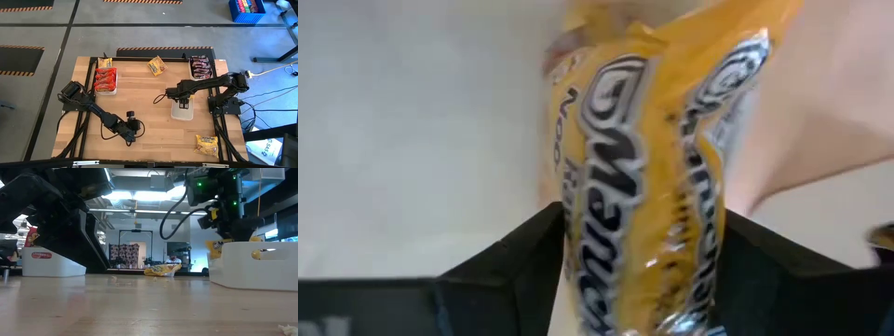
<question>Tell me the gap between the fingertips and the yellow Maruchan packet at pixel (x=657, y=168).</question>
<answer>Approx. 4.4cm</answer>
